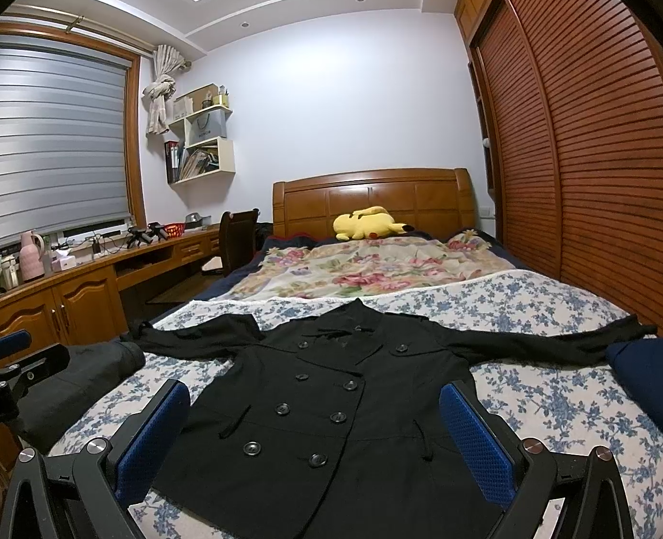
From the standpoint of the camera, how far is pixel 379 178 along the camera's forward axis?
2.040 metres

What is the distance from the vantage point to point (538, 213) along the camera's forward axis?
1094 mm

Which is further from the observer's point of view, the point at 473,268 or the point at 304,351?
the point at 473,268

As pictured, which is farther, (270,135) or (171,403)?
(270,135)

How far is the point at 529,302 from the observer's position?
64.5 cm

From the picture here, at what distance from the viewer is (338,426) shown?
14.60 inches

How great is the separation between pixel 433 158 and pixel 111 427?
2282mm

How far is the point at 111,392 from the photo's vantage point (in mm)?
452

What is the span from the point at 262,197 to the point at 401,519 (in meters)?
2.319

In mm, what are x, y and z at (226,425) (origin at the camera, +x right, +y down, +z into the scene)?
(-158, 232, 377)

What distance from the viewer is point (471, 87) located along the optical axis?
5.831 feet

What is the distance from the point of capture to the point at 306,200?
7.024 feet

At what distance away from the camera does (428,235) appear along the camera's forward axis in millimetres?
1804

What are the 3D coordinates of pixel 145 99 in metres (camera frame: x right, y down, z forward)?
(-1.423, -1.395, 1.690)

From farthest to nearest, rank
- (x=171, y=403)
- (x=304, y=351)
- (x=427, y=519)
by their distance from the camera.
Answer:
1. (x=304, y=351)
2. (x=427, y=519)
3. (x=171, y=403)

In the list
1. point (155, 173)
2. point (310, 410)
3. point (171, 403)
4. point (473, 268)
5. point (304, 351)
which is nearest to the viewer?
point (171, 403)

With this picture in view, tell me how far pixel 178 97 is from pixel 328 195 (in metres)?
1.670

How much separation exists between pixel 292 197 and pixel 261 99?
0.917 metres

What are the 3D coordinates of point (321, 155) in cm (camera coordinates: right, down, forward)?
(-6.9, -87.6, 213.7)

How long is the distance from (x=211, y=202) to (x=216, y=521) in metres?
2.491

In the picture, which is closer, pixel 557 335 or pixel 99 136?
pixel 557 335

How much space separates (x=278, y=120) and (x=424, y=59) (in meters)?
1.276

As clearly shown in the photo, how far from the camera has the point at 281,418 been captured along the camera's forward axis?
394 millimetres
